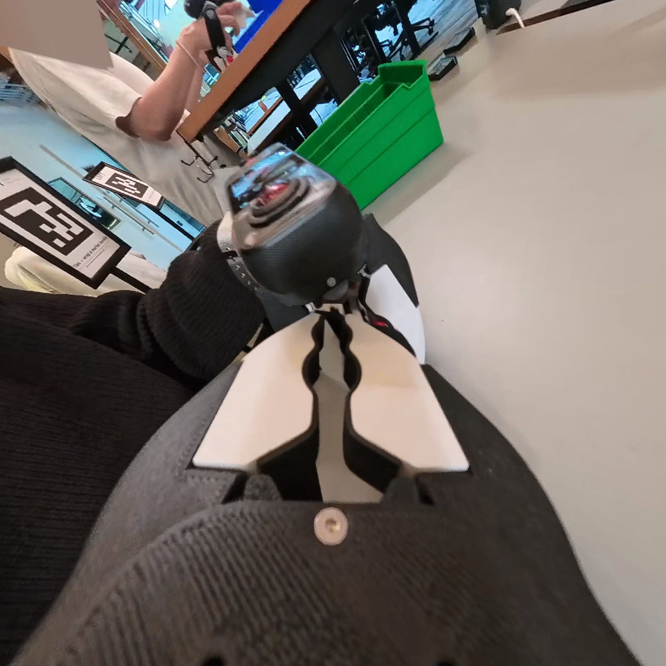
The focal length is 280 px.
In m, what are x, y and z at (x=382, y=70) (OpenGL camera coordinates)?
(0.087, 0.464, -0.493)

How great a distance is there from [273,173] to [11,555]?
0.284 metres

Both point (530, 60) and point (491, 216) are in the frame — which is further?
point (530, 60)

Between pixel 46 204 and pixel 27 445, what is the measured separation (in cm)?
84.2

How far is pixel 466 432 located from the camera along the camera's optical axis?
73 mm

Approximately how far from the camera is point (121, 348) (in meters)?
0.324

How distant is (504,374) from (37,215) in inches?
40.89

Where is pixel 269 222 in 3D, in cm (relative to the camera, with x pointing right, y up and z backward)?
(-2.1, 3.6, -9.1)

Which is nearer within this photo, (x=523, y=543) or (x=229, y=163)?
(x=523, y=543)

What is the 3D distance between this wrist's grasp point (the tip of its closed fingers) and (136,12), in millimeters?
6918

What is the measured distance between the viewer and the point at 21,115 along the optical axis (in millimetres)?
3637

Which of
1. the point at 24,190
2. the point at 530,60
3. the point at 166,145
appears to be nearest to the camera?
the point at 530,60

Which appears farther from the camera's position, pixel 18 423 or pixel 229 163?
pixel 229 163

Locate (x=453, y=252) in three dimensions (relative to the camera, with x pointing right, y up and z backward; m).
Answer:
(0.126, 0.084, -0.292)

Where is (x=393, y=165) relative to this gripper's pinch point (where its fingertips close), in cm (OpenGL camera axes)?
(9.3, 25.0, -28.4)

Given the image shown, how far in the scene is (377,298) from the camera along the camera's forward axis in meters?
0.190

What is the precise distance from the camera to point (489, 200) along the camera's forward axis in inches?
11.82

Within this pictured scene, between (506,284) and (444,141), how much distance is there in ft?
1.036

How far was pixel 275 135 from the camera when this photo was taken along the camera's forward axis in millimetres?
1622

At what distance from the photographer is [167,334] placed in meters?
0.319

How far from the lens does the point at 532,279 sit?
0.734 ft

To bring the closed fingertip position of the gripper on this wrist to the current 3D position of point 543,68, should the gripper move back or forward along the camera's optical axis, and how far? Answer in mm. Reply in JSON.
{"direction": "forward", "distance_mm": 221}

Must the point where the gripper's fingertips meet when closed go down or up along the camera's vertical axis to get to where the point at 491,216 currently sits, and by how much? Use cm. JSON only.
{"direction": "up", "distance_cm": 11.3}

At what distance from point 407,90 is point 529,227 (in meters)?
0.261

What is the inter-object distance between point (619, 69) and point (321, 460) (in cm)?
48.8

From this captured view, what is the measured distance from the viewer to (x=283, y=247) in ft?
0.296

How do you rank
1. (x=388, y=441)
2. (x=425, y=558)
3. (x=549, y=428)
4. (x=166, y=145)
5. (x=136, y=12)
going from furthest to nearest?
(x=136, y=12) > (x=166, y=145) > (x=549, y=428) > (x=388, y=441) > (x=425, y=558)
